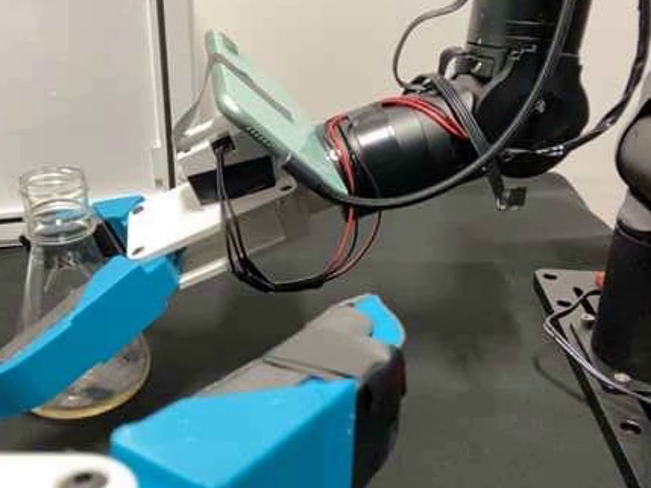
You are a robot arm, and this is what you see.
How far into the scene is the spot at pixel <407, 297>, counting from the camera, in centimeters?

roughly 51.6 cm

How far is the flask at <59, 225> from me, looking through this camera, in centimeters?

roughly 36.3 cm

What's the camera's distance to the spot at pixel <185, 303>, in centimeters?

roughly 49.7 cm

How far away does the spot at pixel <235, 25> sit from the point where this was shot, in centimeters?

roughly 75.2 cm

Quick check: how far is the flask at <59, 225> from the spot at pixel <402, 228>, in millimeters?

roughly 361 mm

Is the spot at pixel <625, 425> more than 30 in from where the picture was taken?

nope

